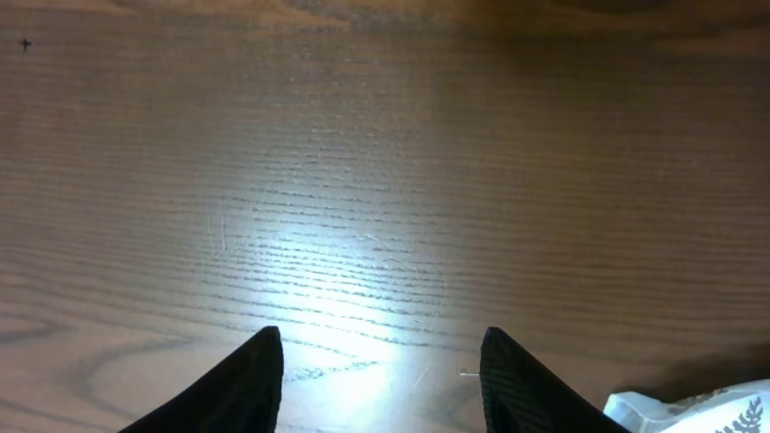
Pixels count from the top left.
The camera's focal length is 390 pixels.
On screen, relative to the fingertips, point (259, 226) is higher.
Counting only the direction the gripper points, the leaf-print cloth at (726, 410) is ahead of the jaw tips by 72 mm.
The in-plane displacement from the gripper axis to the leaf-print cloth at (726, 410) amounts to 180 mm right and 106 mm down.
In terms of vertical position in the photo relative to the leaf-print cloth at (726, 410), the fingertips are further up.
